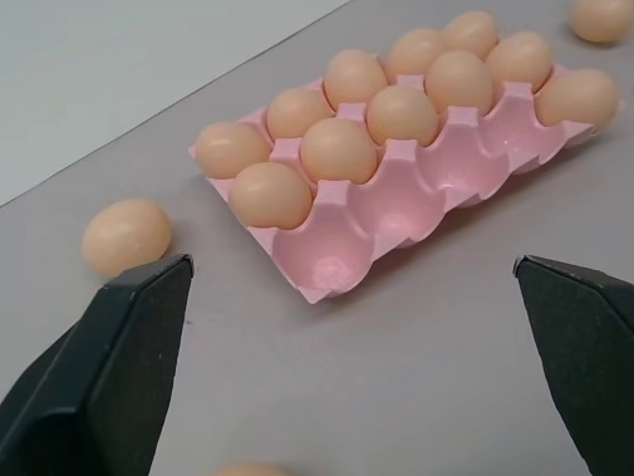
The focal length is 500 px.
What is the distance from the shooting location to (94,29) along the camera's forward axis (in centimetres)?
45.9

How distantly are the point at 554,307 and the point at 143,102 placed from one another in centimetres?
34.8

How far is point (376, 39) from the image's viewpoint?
40.1cm

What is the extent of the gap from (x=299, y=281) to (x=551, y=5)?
33.8 centimetres

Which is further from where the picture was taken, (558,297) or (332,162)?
(332,162)

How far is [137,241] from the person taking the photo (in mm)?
248

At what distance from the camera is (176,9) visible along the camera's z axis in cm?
46.8

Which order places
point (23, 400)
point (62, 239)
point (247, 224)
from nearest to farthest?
point (23, 400)
point (247, 224)
point (62, 239)

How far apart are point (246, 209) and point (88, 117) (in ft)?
0.652

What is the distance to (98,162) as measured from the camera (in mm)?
331

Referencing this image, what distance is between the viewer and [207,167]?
0.270 m

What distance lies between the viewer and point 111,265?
0.245 meters

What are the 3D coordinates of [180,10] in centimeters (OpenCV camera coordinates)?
(-12.9, -21.5, 46.5)

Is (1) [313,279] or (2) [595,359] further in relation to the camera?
(1) [313,279]

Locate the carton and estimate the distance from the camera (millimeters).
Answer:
[338, 258], 252 millimeters

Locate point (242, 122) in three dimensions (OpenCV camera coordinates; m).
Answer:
(-0.045, -0.070, 0.299)

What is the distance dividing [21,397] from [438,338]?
0.191 metres

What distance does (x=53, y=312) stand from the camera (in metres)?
0.254
